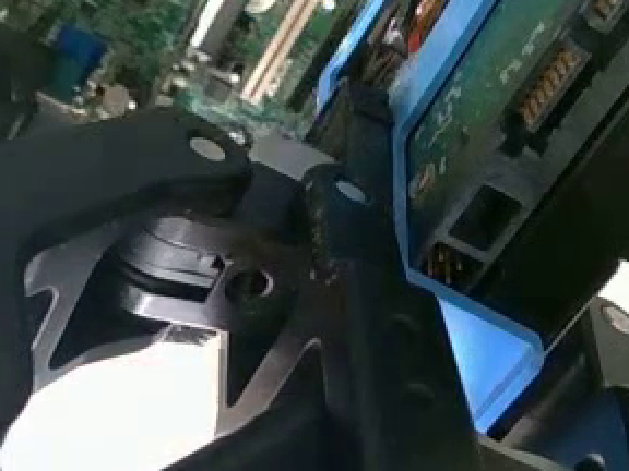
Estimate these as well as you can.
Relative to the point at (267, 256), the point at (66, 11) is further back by thirty-one centimetres.
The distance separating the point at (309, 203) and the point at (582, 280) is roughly four centimetres.
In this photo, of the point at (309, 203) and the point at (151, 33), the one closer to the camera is the point at (309, 203).
